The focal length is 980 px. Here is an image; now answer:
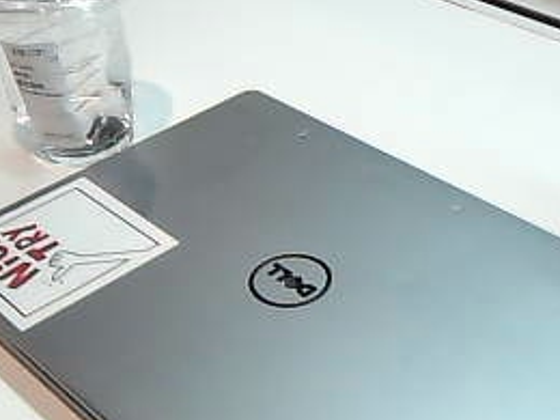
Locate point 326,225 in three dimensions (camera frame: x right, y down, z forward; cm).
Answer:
(2.4, 0.8, 50.7)

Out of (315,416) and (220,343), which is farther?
(220,343)

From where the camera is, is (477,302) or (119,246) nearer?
(477,302)

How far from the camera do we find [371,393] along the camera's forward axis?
16.07 inches

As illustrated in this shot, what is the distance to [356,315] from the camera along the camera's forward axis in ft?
1.468

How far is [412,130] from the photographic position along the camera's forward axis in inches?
24.26

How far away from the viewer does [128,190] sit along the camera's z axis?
54.8 cm

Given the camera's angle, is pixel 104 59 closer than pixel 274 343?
No

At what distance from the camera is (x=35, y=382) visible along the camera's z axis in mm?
455

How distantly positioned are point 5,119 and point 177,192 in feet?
0.590

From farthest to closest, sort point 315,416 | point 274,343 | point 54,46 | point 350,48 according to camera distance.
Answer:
point 350,48 → point 54,46 → point 274,343 → point 315,416

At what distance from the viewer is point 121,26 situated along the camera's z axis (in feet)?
1.933

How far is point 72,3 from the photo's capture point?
1.795ft

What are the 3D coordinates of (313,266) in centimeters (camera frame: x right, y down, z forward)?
(1.6, 2.7, 47.9)

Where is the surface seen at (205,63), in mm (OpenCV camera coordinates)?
(-52, -103, 709)

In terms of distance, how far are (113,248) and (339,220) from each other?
0.382ft

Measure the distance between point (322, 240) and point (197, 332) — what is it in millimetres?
87

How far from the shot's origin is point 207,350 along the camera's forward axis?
0.439 meters

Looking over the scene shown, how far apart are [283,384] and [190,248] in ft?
0.358

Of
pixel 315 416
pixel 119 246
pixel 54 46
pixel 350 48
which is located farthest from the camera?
pixel 350 48

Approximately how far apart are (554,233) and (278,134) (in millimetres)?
171

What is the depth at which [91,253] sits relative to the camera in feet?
1.655

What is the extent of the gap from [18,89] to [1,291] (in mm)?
147
